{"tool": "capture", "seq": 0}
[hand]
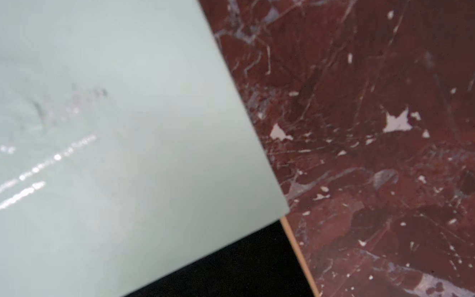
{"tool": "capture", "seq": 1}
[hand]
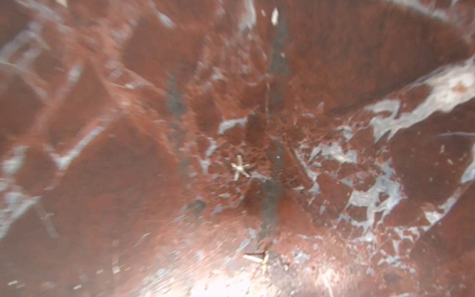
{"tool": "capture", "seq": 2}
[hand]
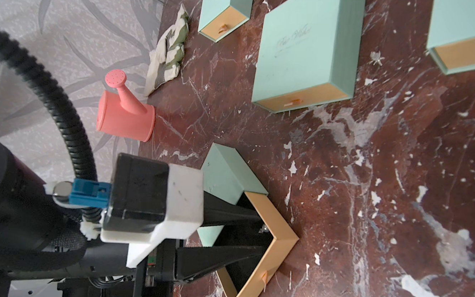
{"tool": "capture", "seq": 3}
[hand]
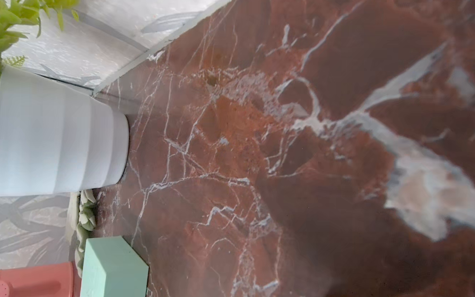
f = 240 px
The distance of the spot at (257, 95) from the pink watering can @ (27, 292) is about 54.2 cm.
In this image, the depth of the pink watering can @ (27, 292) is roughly 41.3 cm.
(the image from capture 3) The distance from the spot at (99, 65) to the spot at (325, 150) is 47.1 cm.
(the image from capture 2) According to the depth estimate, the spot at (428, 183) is 15.0 cm from the camera.
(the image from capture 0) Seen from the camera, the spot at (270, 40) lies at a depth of 8.9 cm.
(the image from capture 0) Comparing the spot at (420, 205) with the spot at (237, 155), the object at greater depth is the spot at (420, 205).
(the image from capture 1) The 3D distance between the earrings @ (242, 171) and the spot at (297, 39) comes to 6.4 cm.
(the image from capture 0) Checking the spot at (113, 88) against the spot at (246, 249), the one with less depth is the spot at (113, 88).
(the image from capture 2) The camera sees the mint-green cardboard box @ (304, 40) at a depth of 21.5 cm.
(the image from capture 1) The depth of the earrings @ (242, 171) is 12.3 cm.
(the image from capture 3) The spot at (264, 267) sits 11.6 cm from the camera.
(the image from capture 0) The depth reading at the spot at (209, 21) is 8.6 cm.
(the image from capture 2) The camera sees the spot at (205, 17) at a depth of 39.9 cm.
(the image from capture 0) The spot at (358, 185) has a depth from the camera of 10.6 cm.
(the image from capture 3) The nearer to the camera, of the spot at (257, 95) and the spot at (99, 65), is the spot at (257, 95).
